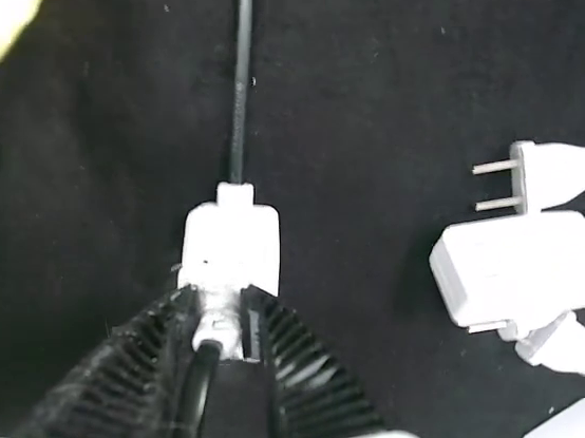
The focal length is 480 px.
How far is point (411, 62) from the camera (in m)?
0.135
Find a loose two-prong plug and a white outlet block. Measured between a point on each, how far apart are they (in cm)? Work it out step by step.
Loose two-prong plug: pixel (541, 172), depth: about 14.1 cm
White outlet block: pixel (495, 269), depth: about 13.8 cm
Difference across the image: about 3.2 cm
Depth difference = 14.1 - 13.8 = 0.3 cm
Straight-line distance = sqrt(difference across the image^2 + depth difference^2) = sqrt(3.2^2 + 0.3^2) = 3.2 cm
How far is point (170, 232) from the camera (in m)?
0.152
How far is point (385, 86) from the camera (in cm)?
13.7
